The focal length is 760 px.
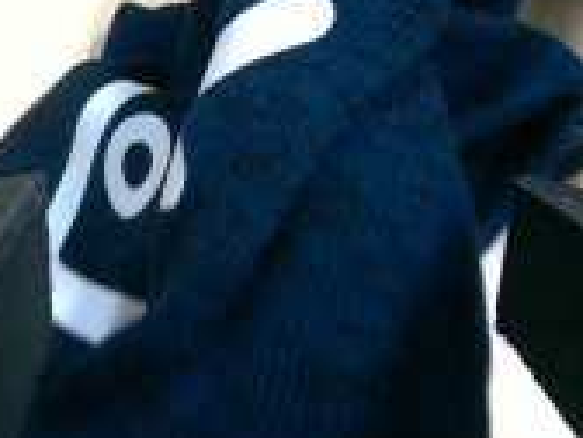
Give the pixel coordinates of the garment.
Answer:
[310,248]

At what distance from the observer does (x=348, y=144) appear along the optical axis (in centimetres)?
14.3

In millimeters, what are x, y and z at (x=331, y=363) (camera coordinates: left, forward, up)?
(-6, 130, -24)

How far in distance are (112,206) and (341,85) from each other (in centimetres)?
7.2

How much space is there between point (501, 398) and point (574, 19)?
13.8 cm

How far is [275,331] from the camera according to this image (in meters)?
0.13

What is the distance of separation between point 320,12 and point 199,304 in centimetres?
6.4

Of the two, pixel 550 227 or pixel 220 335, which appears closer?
pixel 550 227

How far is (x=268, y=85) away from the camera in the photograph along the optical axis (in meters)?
0.14

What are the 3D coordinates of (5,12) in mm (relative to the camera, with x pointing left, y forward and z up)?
(93, 234, 67)

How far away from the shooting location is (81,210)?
189 millimetres

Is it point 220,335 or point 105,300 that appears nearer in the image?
point 220,335

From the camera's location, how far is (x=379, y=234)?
5.10 inches

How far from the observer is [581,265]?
91 millimetres

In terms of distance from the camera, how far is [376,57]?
0.15 meters

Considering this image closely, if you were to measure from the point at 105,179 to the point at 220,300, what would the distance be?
0.07 m

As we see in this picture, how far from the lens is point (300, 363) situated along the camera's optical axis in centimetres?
13.0

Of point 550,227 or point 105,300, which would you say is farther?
point 105,300
